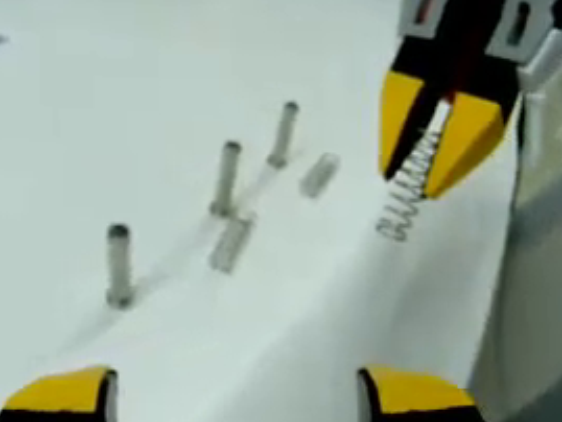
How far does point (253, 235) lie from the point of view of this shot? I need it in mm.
311mm.

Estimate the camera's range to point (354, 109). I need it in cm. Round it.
50cm or so.

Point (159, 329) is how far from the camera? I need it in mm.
It's about 238mm away.

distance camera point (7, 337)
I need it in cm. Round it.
About 20cm from the camera.

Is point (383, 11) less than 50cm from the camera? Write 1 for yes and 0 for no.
0

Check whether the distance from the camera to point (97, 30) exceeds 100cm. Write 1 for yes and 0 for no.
0

